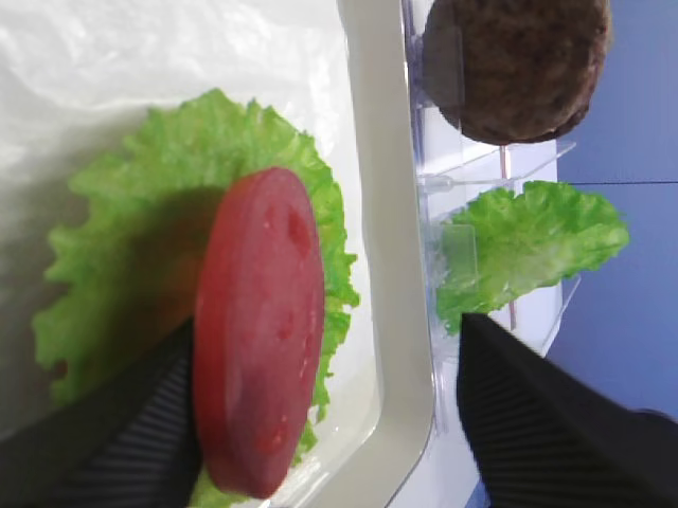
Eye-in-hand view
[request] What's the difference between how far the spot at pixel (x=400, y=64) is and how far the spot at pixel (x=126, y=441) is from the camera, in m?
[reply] ~0.16 metres
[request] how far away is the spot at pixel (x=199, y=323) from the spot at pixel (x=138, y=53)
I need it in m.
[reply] ~0.09 metres
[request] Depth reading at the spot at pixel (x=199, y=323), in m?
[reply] ~0.10 metres
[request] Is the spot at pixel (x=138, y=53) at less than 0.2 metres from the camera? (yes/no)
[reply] yes
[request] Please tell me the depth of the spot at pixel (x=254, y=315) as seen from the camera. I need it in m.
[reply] ~0.11 metres
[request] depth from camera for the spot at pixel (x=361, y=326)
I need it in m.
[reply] ~0.24 metres
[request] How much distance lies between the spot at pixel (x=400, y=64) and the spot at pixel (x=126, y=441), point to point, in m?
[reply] ~0.20 metres
